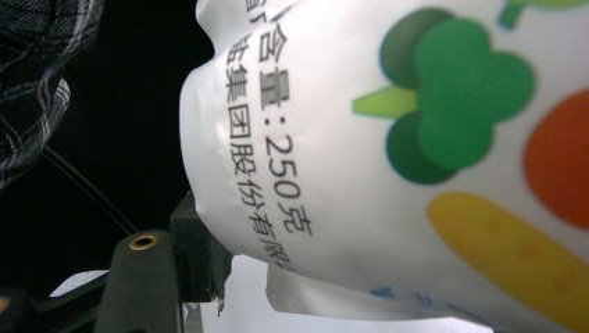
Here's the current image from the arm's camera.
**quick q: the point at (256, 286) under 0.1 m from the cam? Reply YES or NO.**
NO

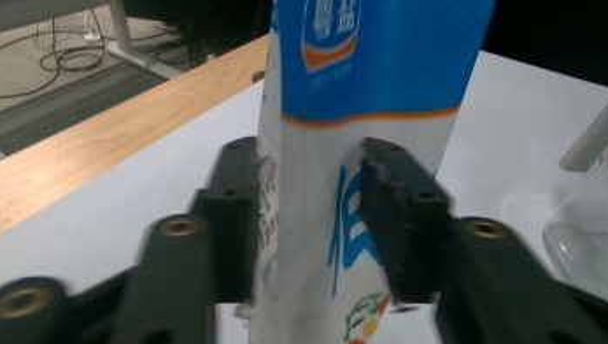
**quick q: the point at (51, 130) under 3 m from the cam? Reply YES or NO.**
YES

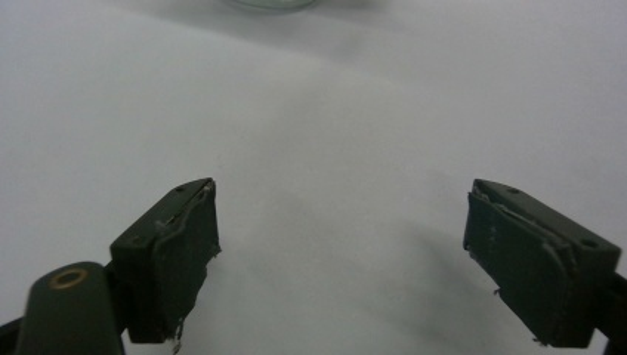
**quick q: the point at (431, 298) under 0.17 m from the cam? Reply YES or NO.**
YES

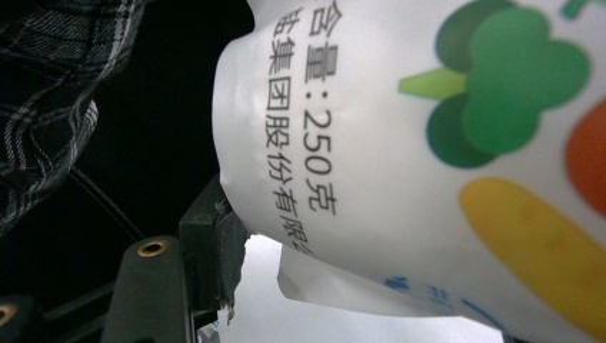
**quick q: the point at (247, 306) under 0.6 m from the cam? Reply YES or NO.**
YES

